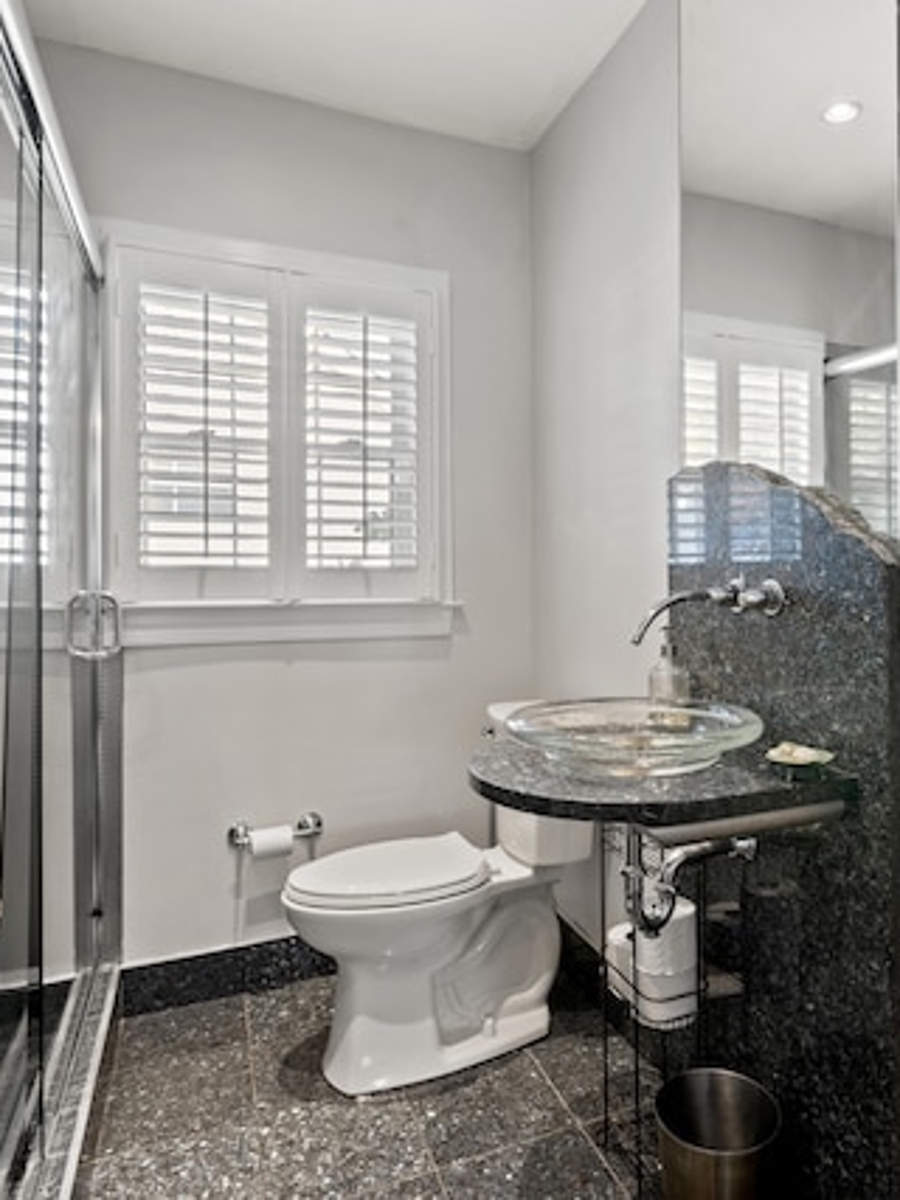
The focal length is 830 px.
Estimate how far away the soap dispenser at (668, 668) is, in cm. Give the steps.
Edge pixels: (666, 637), (666, 703)
Real size ≈ 13.6 cm
Size in the image = 703 − 637 = 66 px
Depth = focal length × real size ÷ size in the image = 830 × 13.6 ÷ 66 = 171.0 cm
